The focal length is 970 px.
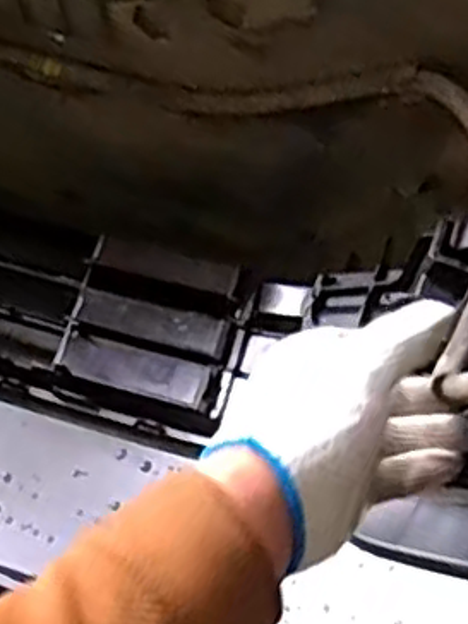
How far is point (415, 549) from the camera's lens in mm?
576

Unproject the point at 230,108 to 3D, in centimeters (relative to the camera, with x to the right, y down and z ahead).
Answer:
(-0.2, -13.9, 70.5)

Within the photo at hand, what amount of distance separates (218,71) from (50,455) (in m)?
0.308

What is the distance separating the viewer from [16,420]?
0.768 m

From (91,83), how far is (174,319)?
177 mm

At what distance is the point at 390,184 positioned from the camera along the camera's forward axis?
2.394 feet

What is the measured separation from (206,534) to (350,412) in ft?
0.279

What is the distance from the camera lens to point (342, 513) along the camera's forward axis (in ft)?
1.372

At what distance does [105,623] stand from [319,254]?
1.528 ft

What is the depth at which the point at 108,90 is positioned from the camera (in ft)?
2.386

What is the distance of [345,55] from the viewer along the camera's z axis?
62.0 centimetres

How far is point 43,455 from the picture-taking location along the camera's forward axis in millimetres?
745

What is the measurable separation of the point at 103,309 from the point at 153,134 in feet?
0.447

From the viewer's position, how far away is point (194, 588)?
35.2cm

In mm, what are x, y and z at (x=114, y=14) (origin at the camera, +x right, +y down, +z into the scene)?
(-77, -189, 664)

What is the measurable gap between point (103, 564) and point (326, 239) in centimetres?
44.9

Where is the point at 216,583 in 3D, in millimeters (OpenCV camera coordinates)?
(-7, 103, 358)

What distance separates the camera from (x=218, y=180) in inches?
30.43
